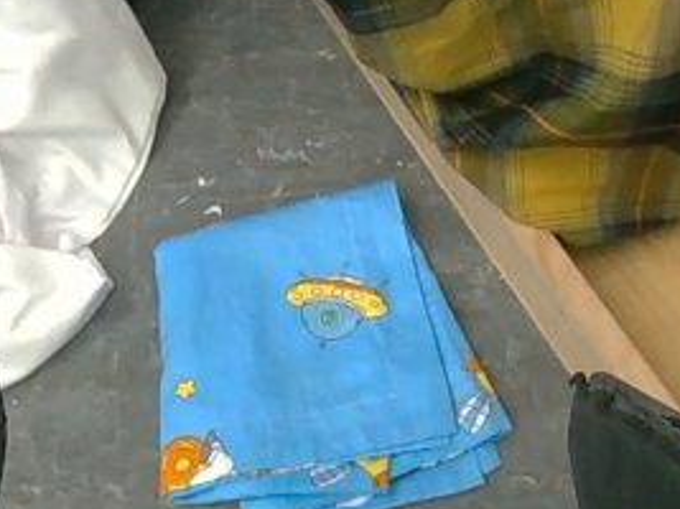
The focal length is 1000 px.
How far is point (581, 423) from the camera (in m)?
0.144
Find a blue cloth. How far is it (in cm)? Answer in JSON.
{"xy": [322, 347], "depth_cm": 54.3}
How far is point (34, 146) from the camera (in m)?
0.593
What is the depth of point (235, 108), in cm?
65.8
